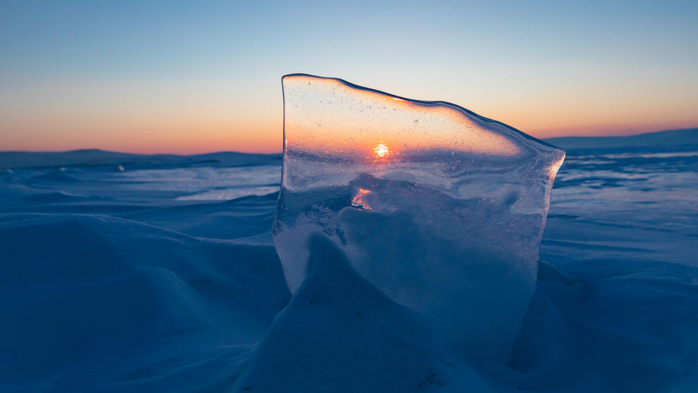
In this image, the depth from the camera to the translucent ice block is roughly 83 centimetres.
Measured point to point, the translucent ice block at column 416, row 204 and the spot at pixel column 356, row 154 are 14 centimetres apart.
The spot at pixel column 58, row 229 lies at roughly 107 centimetres from the camera.
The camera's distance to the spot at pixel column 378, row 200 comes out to 83 centimetres.
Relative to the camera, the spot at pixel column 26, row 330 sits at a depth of 83 centimetres.
